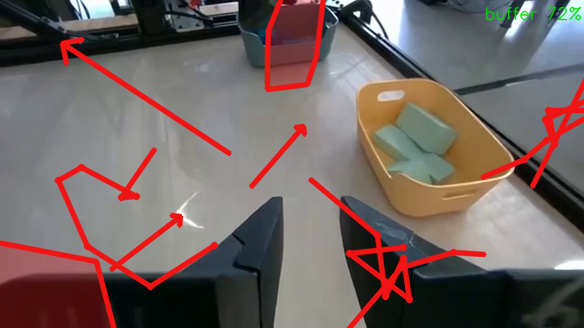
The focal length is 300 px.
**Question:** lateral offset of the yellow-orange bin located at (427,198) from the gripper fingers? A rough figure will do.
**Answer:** Estimate: 10 centimetres to the right.

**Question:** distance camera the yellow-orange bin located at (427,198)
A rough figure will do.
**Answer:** Depth: 25 centimetres.

